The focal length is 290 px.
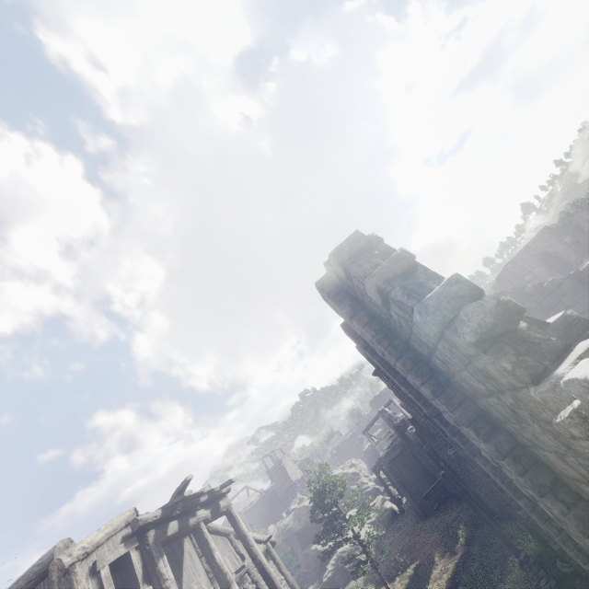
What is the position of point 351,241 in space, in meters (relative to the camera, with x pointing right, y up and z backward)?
(1.05, 0.98, -5.47)

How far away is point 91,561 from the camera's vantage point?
23.1 feet

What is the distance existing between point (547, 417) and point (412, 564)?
24.3m

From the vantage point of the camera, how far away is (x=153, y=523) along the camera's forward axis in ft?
28.5

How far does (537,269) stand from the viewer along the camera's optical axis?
96.9 ft

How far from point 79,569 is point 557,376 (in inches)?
391

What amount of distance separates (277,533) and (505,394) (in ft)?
138

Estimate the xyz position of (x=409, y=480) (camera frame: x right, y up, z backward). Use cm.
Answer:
(1037, -1674, -2645)

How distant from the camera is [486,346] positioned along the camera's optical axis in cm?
333

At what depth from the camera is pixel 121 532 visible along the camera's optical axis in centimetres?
809

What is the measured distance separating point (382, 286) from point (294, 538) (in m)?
39.4

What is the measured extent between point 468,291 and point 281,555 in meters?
31.8

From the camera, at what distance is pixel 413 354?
241 inches

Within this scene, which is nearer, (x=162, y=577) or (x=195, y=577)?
(x=162, y=577)

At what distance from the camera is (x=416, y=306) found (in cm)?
394

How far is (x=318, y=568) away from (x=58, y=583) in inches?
1254

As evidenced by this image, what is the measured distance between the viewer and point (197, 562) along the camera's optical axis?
11.7m

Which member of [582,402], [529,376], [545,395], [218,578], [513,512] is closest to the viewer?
[582,402]

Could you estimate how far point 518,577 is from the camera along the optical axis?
12711 mm

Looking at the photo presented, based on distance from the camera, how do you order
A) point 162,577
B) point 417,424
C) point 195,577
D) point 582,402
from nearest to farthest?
point 582,402
point 162,577
point 195,577
point 417,424

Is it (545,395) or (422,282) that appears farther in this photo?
(422,282)

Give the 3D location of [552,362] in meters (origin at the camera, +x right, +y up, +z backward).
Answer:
(2.61, -0.68, -2.97)

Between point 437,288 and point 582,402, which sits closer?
point 582,402
